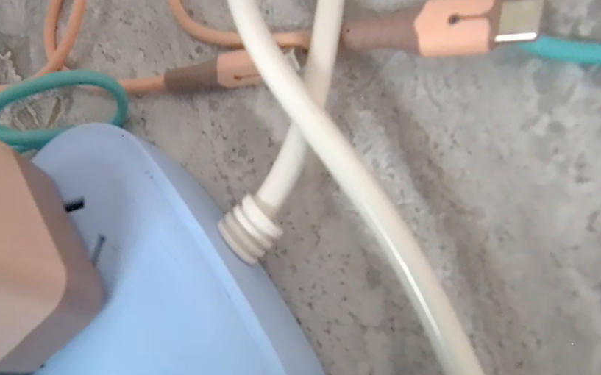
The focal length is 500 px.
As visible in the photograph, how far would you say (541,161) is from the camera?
0.359ft

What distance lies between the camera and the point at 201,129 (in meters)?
0.138

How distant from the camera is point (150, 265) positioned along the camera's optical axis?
0.095 m

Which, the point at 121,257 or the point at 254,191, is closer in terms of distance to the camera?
the point at 121,257

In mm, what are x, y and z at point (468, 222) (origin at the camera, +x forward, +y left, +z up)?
(110, -34, -8)

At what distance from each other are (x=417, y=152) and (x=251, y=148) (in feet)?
0.134

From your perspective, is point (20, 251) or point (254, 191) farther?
point (254, 191)

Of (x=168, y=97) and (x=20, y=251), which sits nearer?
(x=20, y=251)

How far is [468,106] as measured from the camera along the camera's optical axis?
11.7 centimetres

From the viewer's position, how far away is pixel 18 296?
0.230 feet

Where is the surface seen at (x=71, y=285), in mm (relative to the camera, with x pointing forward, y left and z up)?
(79, 40, -16)

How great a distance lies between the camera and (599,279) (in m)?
0.101

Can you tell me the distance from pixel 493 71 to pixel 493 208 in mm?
28

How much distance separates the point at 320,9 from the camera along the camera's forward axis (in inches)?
4.95

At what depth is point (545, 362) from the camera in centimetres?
9.9

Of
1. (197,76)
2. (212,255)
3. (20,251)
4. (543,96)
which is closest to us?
(20,251)

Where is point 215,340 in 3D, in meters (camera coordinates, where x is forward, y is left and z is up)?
(0.087, 0.016, -0.027)

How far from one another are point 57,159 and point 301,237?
0.059 metres

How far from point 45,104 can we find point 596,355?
0.164 meters

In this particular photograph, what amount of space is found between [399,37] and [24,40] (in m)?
0.134

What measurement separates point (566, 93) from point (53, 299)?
0.345ft

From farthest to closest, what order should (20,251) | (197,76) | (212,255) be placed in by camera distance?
(197,76) > (212,255) > (20,251)

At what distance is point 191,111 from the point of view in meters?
0.140
